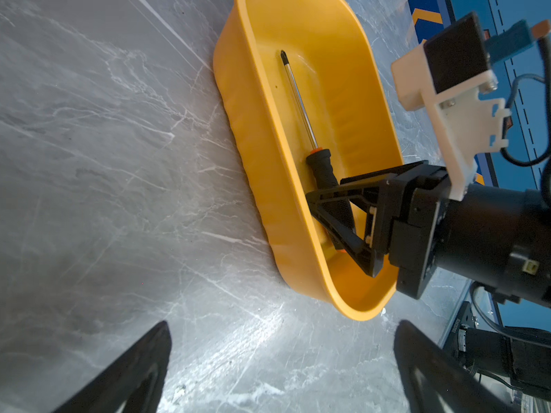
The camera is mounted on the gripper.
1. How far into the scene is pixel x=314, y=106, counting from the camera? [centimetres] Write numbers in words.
Twenty-six centimetres
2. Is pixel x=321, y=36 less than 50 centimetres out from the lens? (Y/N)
Y
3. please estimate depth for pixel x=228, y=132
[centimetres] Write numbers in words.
Nineteen centimetres
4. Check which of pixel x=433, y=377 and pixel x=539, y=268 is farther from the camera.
Pixel x=539, y=268
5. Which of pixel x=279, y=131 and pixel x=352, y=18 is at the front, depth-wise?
Pixel x=279, y=131
